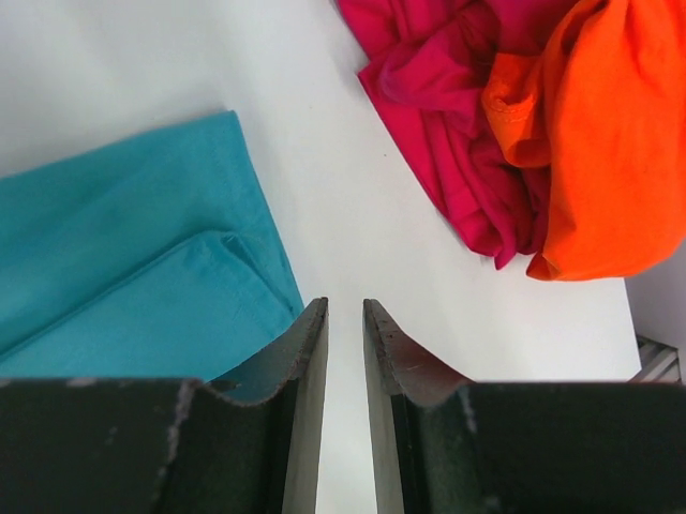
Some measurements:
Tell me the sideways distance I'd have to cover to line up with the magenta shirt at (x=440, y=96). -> Approximately 51 mm right.
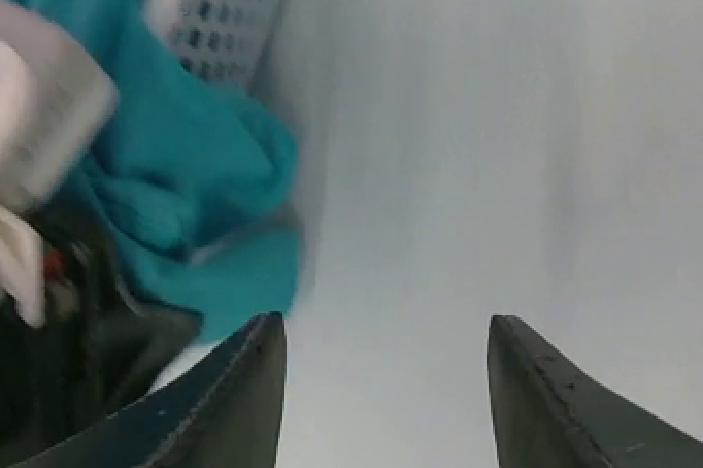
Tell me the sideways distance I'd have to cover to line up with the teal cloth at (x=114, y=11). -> Approximately 89 mm left.
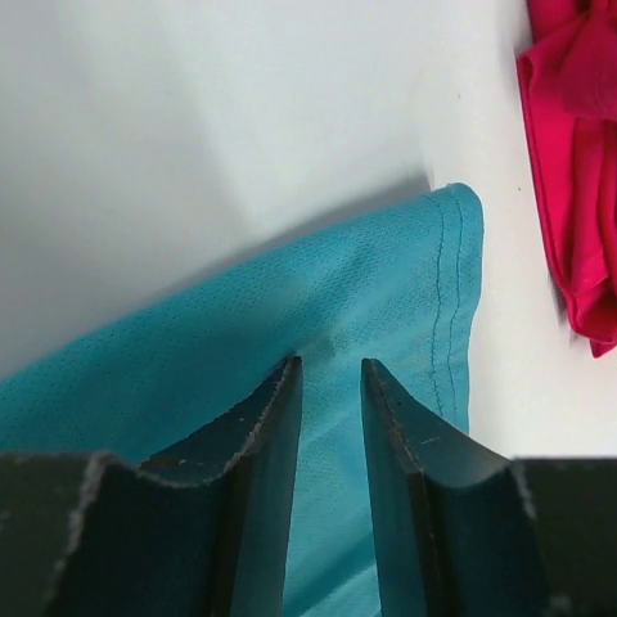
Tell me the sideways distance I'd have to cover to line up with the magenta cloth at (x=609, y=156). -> Approximately 121 mm right.
